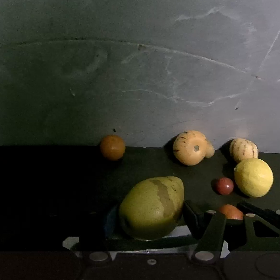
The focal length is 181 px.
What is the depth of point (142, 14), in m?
0.111
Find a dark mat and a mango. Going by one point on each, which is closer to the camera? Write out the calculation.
Dark mat: pixel (41, 188), depth ≈ 17.5 cm
Mango: pixel (152, 207), depth ≈ 12.7 cm
Depths: 12.7 < 17.5
Closer to the camera: mango
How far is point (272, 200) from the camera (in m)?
0.250
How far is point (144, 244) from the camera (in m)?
0.161
